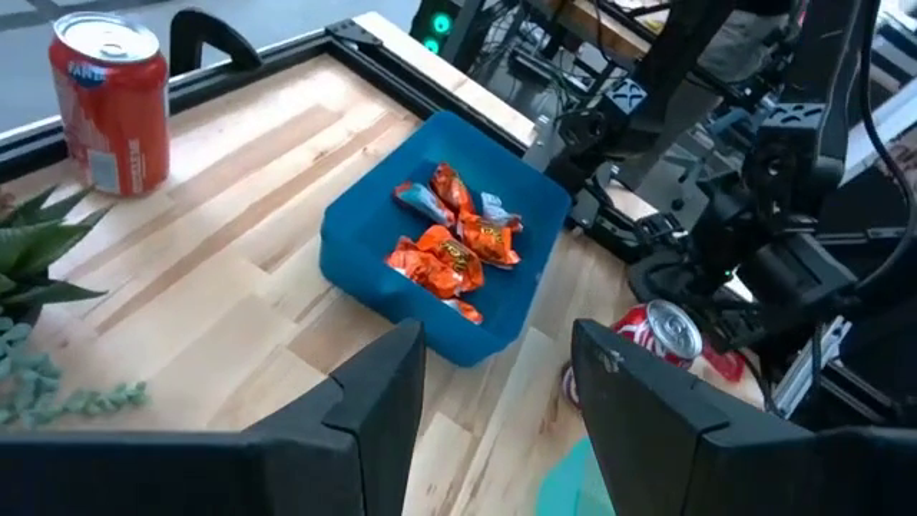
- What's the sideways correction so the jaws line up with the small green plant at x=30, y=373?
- 9.4 inches left
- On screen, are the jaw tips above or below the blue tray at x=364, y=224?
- below
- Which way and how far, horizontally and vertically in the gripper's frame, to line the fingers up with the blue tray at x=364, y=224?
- 4.3 inches left, 2.7 inches down
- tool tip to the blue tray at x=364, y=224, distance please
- 14.9 inches
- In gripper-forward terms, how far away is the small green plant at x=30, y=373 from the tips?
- 4.4 inches
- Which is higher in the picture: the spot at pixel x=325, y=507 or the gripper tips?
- the gripper tips
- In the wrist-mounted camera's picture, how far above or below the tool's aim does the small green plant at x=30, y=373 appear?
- 3.3 inches down
